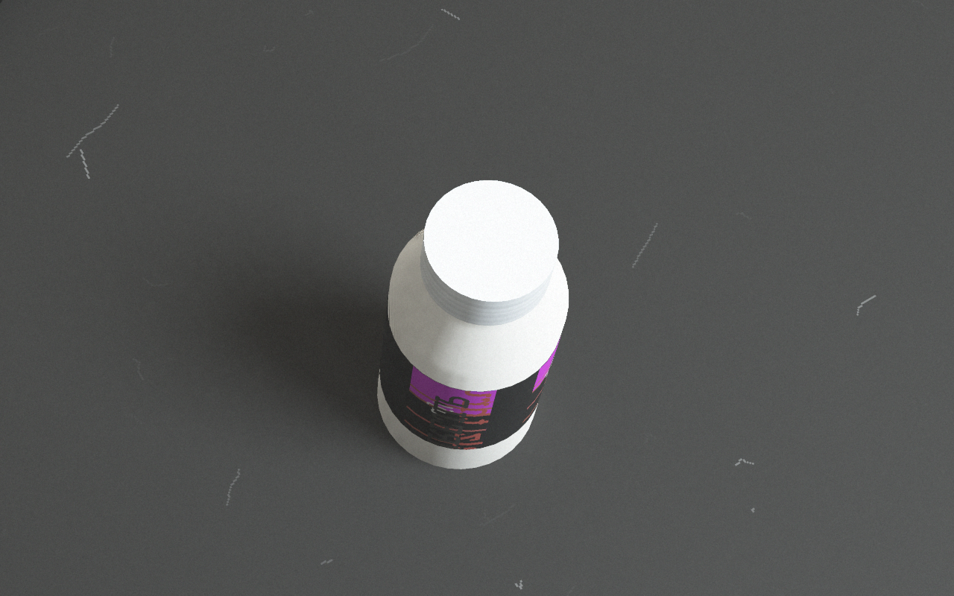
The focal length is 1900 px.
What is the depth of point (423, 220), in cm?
52.5
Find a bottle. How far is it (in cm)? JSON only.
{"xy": [472, 325], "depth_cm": 42.8}
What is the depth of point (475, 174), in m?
0.532
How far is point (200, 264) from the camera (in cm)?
51.3
